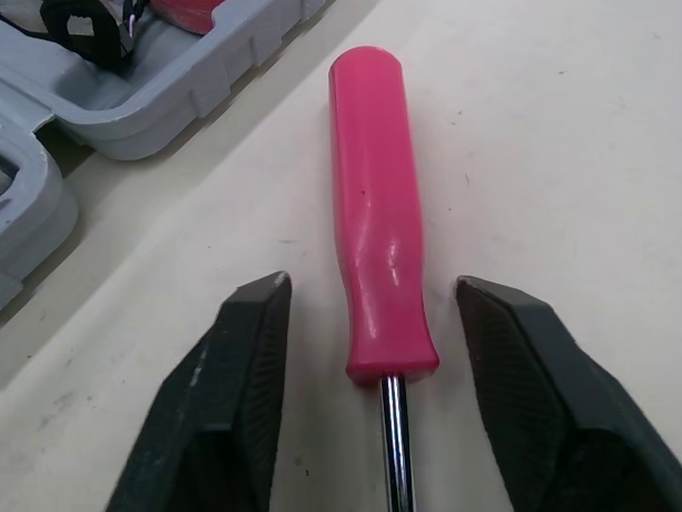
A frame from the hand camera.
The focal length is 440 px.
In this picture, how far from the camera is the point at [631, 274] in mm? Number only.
103
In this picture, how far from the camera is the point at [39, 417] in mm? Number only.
92
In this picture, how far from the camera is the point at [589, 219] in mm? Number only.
110
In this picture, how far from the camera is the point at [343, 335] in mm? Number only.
100
